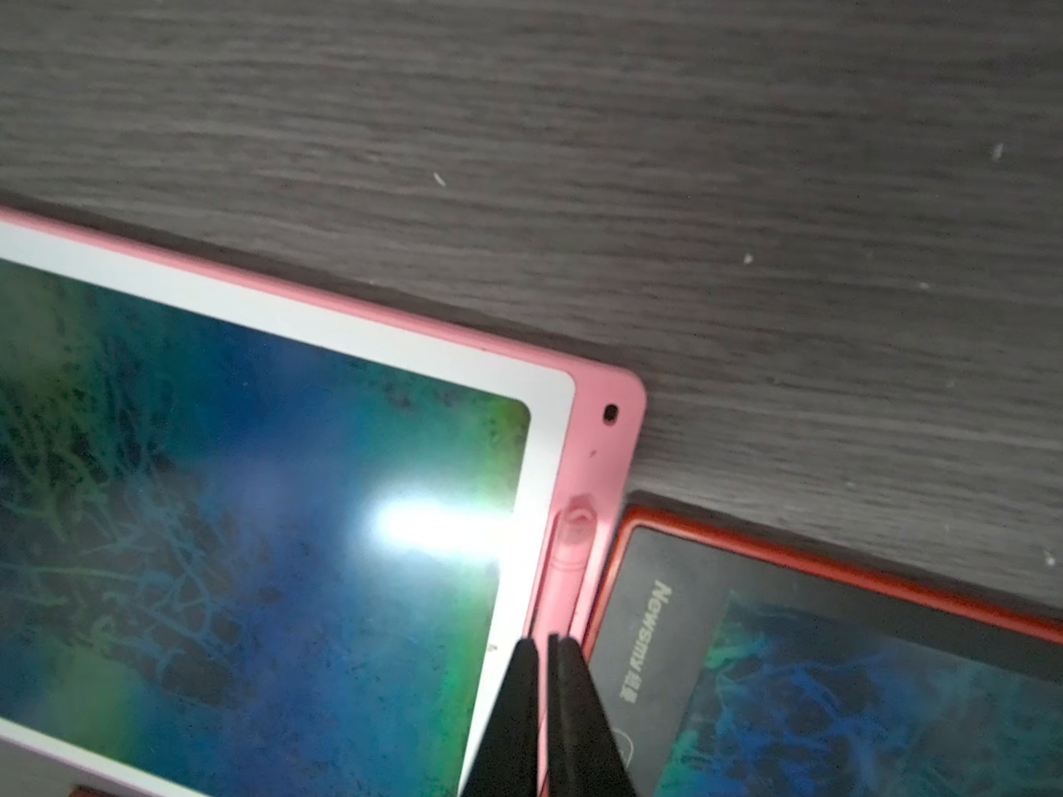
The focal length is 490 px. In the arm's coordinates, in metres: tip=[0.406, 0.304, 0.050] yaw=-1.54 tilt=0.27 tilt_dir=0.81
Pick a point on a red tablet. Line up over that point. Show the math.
Red tablet: at (801, 681)
Spot straight below the gripper: (567, 657)
Offset right in the picture ≈ 0.053 m
Offset up in the picture ≈ -0.026 m
Picture right, in the arm's axes = (cos(yaw), sin(yaw)) = (cos(-1.54), sin(-1.54)) = (0.031, -1.000)
Picture up, in the arm's axes = (-sin(yaw), cos(yaw)) = (1.000, 0.031)
Move = offset right · picture right + offset up · picture up = 0.053 · (0.031, -1.000) + (-0.026) · (1.000, 0.031) = (-0.024, -0.054) m
Target = tip + move = (0.406, 0.304) + (-0.024, -0.054) = (0.382, 0.250) m
Distance to move = √((-0.024)² + (-0.054)²) = 0.059 m
Lined up before the move (within 0.02 m)? 0.059 ≥ 0.02, so no
